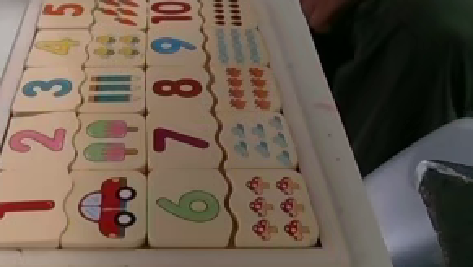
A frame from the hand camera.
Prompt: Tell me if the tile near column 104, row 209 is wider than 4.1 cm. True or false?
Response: False

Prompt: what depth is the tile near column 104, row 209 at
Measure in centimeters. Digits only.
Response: 21.9

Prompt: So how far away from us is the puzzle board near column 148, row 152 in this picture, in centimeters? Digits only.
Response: 24.3

